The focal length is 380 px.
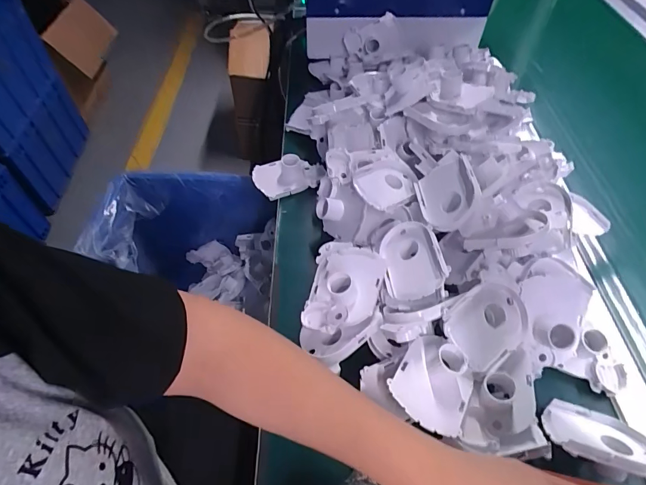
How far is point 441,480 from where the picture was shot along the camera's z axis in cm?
25.6

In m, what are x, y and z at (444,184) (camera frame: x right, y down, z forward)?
(0.134, -0.064, 0.427)

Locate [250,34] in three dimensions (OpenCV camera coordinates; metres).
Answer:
(-0.196, -0.562, 1.044)

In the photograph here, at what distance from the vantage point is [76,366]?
0.24 metres

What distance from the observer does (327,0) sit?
768 millimetres

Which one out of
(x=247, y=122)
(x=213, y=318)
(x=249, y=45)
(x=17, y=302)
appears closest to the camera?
(x=17, y=302)

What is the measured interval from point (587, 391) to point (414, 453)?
0.24 m

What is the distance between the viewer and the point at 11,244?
218 millimetres

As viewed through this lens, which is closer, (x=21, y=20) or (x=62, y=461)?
(x=62, y=461)

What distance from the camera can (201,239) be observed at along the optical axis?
885mm

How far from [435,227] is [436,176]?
0.07 metres

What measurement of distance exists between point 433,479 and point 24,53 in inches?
60.79

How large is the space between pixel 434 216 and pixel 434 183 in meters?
0.04

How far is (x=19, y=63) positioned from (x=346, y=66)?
3.588 feet

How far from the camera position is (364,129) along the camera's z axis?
55.9 cm

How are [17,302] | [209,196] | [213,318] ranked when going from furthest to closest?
[209,196], [213,318], [17,302]

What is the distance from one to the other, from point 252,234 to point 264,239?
0.103ft

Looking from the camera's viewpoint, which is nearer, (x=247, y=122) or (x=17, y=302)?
(x=17, y=302)

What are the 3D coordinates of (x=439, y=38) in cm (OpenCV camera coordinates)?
(20.7, -36.1, 68.7)

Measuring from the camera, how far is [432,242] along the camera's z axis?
0.40 m

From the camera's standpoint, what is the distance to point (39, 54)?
122.8cm

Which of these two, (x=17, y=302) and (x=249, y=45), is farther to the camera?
(x=249, y=45)

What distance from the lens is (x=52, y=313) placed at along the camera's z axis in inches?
8.95
